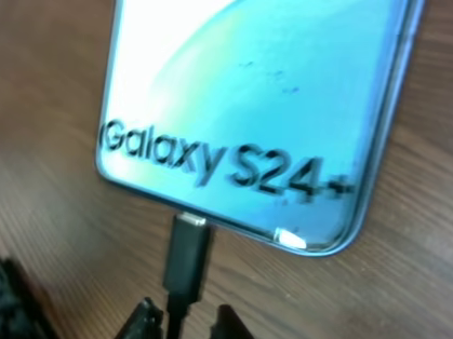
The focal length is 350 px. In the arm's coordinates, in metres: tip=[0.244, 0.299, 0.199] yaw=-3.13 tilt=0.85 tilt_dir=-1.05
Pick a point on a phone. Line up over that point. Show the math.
Phone: pixel (252, 87)
Spot straight below the gripper: (191, 321)
Error right in the picture ≈ 0.028 m
Error up in the picture ≈ 0.050 m
Picture right, in the arm's axes = (cos(yaw), sin(yaw)) = (cos(-3.13), sin(-3.13)) = (-1.000, -0.012)
Picture up, in the arm's axes = (-sin(yaw), cos(yaw)) = (0.012, -1.000)
Move = error right · picture right + error up · picture up = 0.028 · (-1.000, -0.012) + 0.050 · (0.012, -1.000) = (-0.027, -0.050) m
Goal = tip + move = (0.244, 0.299) + (-0.027, -0.050) = (0.217, 0.249) m
Length of the move = √((-0.027)² + (-0.050)²) = 0.057 m
Lined up before moving (within 0.02 m)? 0.057 ≥ 0.02, so no
